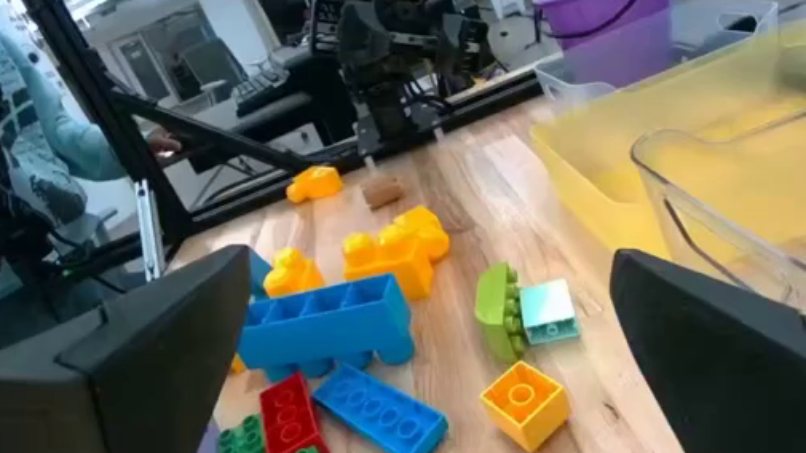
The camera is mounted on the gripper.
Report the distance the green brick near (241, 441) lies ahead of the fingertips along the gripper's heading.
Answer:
14.6 cm
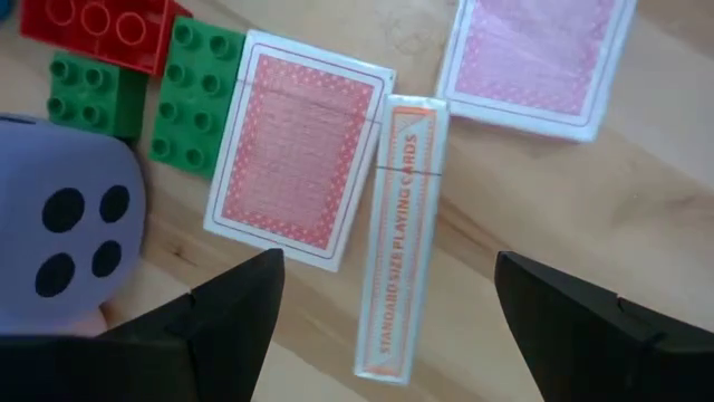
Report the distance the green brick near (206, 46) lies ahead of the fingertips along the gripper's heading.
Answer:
6.9 cm
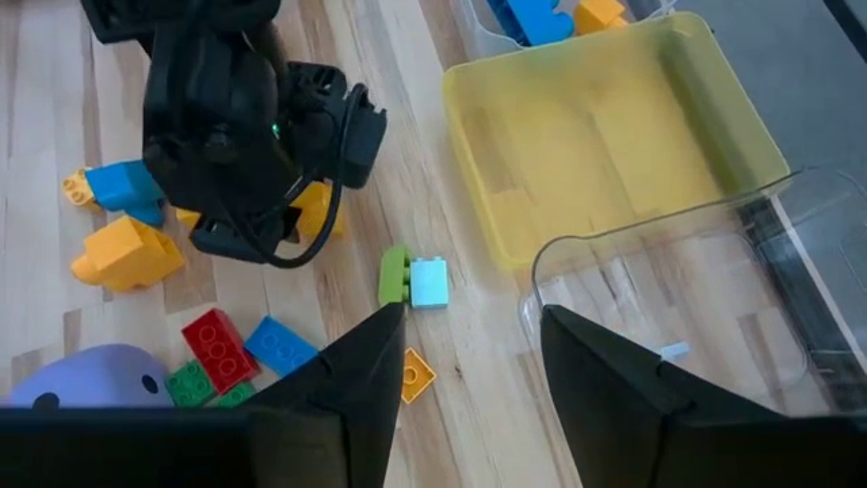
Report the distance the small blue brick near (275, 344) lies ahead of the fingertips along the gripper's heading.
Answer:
22.0 cm
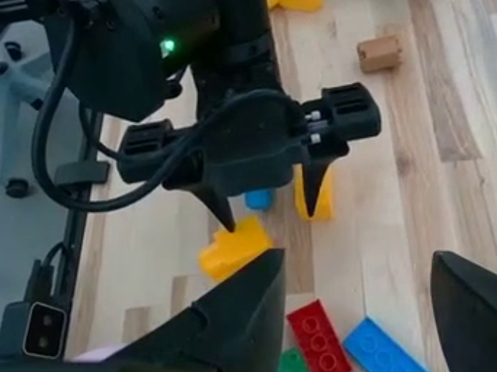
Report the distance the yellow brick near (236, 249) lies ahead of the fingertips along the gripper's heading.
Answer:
26.8 cm
